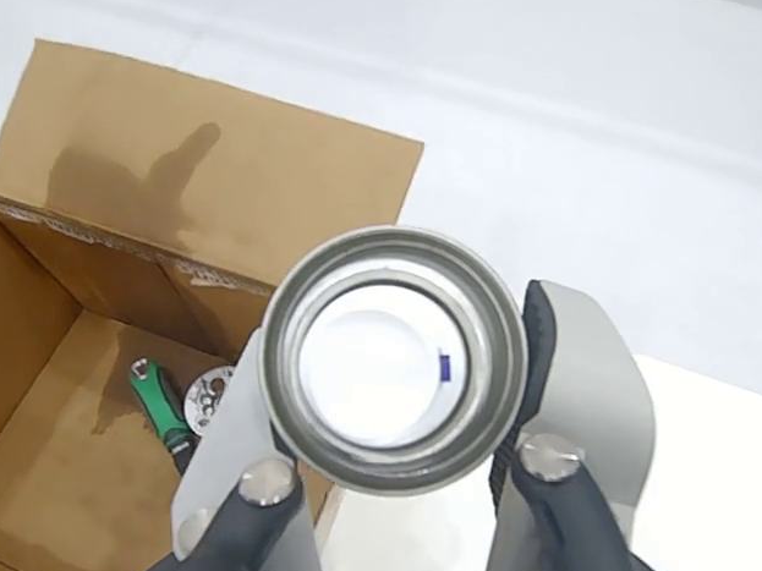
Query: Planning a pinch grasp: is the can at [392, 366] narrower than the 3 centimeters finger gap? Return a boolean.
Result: False
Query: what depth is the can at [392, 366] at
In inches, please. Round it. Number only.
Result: 4
